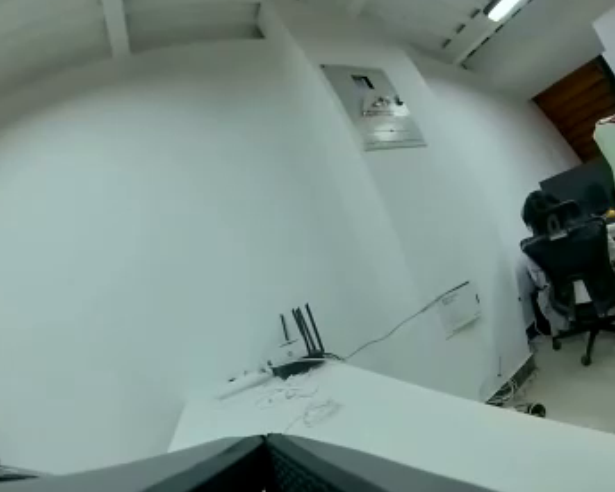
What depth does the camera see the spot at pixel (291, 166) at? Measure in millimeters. That's 1383 millimeters.
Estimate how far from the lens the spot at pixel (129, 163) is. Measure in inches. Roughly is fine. Roughly 43 inches from the viewpoint.
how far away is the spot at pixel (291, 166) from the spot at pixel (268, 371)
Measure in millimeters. roughly 987 millimeters
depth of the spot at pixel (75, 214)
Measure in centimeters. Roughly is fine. The camera is 95 centimeters from the spot at pixel (75, 214).
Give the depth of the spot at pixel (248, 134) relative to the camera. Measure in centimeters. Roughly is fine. Depth: 135 centimeters.
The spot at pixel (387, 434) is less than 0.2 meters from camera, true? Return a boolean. false
